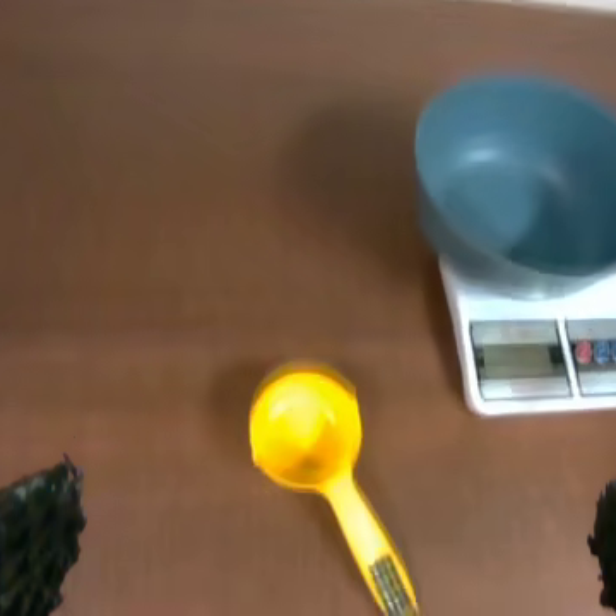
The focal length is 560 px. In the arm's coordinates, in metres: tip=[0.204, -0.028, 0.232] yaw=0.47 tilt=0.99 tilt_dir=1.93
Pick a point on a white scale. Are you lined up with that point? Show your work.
White scale: at (558, 353)
Spot straight below the gripper: (274, 587)
Offset right in the image ≈ 0.186 m
Offset up in the image ≈ 0.150 m
Image right, in the arm's axes = (cos(yaw), sin(yaw)) = (cos(0.47), sin(0.47)) = (0.892, 0.453)
Image up, in the arm's axes = (-sin(yaw), cos(yaw)) = (-0.453, 0.892)
Move = offset right · image right + offset up · image up = 0.186 · (0.892, 0.453) + 0.150 · (-0.453, 0.892) = (0.098, 0.218) m
Goal = tip + move = (0.204, -0.028) + (0.098, 0.218) = (0.302, 0.190) m
Length of the move = √(0.098² + 0.218²) = 0.239 m
Lined up (within 0.02 m)? 0.239 ≥ 0.02, so no
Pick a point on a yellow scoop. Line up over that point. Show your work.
Yellow scoop: at (303, 420)
Spot straight below the gripper: (274, 587)
Offset right in the image ≈ 0.010 m
Offset up in the image ≈ 0.090 m
Image right, in the arm's axes = (cos(yaw), sin(yaw)) = (cos(0.47), sin(0.47)) = (0.892, 0.453)
Image up, in the arm's axes = (-sin(yaw), cos(yaw)) = (-0.453, 0.892)
Move = offset right · image right + offset up · image up = 0.010 · (0.892, 0.453) + 0.090 · (-0.453, 0.892) = (-0.032, 0.085) m
Goal = tip + move = (0.204, -0.028) + (-0.032, 0.085) = (0.172, 0.057) m
Length of the move = √((-0.032)² + 0.085²) = 0.091 m
Already lined up (within 0.02 m)? 0.091 ≥ 0.02, so no
